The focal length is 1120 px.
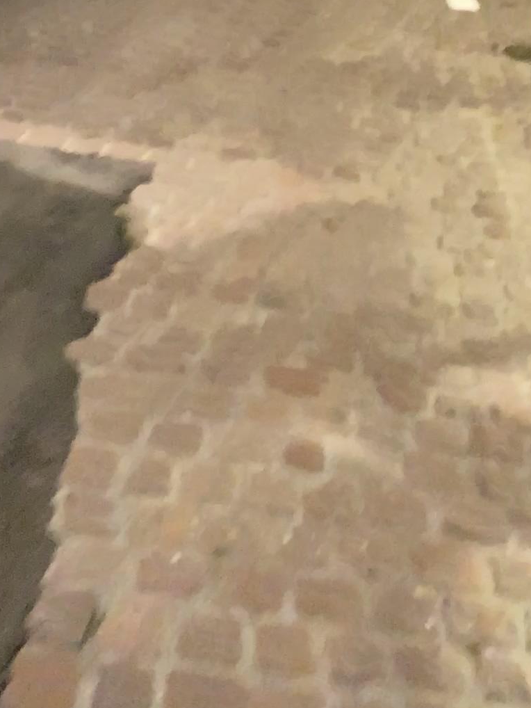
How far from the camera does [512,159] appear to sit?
338 centimetres

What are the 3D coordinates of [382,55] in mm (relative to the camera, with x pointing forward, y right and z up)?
(4099, 437, 1110)

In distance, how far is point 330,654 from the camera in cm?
161

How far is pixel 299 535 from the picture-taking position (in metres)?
1.81

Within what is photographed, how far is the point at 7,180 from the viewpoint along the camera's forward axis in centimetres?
275

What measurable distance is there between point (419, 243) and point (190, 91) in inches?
42.8

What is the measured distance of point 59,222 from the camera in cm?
260

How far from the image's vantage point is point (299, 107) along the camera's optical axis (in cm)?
351

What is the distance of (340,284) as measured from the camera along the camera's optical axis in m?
2.54

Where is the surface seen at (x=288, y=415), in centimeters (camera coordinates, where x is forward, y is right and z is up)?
(209, 4, -11)

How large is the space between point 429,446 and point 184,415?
451 mm

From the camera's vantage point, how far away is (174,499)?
184 centimetres

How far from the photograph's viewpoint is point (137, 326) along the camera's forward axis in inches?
89.3

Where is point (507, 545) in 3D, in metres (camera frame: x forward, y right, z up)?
(1.87, 0.40, -0.31)
